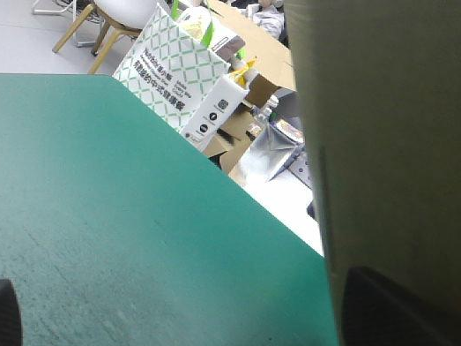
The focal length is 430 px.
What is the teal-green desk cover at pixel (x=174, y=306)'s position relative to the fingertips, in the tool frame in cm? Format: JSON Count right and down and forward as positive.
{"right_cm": 0.0, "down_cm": 22.7, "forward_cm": 31.5}
